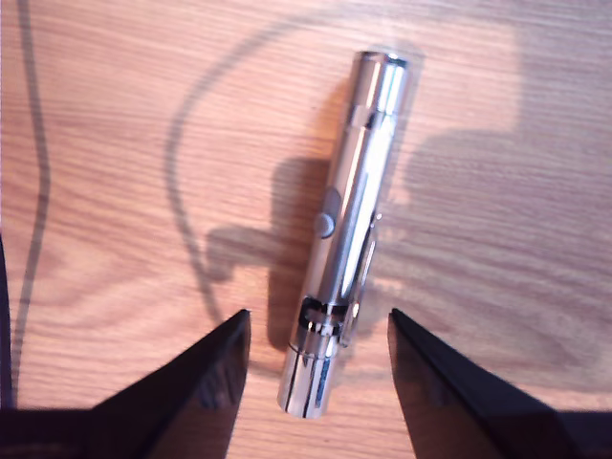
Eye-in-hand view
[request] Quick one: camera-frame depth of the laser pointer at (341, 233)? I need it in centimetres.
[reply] 12.6 cm
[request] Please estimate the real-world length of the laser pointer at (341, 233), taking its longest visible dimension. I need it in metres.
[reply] 0.113 m
